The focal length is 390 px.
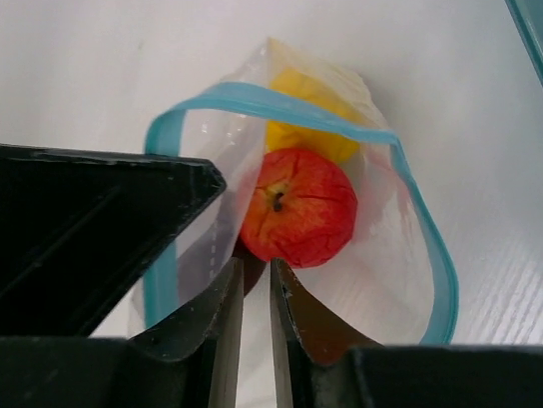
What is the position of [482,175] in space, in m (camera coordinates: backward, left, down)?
(-0.235, -0.127, -0.017)

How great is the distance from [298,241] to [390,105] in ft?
0.407

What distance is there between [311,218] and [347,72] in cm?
12.8

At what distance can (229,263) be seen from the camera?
133mm

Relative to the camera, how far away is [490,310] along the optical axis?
9.06 inches

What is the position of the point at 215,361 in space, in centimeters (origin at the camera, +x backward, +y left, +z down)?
(-6.2, 0.9, 2.5)

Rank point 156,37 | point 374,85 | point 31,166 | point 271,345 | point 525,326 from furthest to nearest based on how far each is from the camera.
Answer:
1. point 156,37
2. point 271,345
3. point 374,85
4. point 525,326
5. point 31,166

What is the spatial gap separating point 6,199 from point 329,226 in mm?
132

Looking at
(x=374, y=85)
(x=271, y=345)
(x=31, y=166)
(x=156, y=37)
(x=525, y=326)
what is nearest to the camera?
(x=31, y=166)

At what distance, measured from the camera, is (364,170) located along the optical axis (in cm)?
25.8

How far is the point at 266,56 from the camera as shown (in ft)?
0.925

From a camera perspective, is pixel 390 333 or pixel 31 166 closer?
pixel 31 166

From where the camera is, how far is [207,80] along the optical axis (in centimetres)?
30.9

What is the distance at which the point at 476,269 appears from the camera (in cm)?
23.4

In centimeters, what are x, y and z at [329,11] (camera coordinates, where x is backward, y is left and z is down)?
(-27.5, -4.1, -13.4)

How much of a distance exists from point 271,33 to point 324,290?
7.47 inches

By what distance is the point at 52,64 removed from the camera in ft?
1.227

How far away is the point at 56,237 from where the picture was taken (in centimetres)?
10.7

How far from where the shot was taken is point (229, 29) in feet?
0.996

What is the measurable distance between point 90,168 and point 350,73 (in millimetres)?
202

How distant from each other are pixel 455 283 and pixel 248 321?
0.474 ft

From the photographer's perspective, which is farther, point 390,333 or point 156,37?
point 156,37

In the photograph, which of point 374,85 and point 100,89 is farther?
point 100,89
